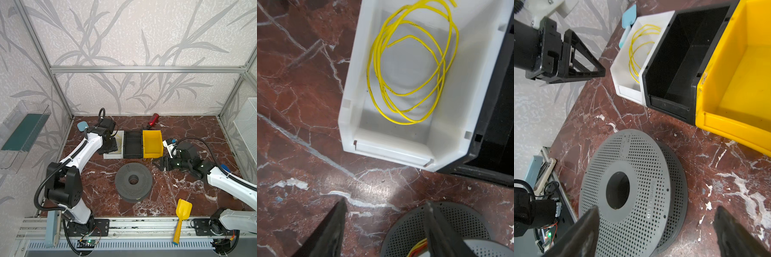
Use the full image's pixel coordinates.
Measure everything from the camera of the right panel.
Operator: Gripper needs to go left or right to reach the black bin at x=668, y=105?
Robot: Right
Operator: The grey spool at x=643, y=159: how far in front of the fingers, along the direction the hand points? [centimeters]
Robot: 12.4 cm
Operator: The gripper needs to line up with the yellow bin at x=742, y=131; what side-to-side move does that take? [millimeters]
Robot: Right: 117 mm
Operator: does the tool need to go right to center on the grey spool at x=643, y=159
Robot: No
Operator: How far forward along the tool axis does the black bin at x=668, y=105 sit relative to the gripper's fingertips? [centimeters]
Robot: 19.9 cm
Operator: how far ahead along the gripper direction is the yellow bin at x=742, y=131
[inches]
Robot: 4.2 in
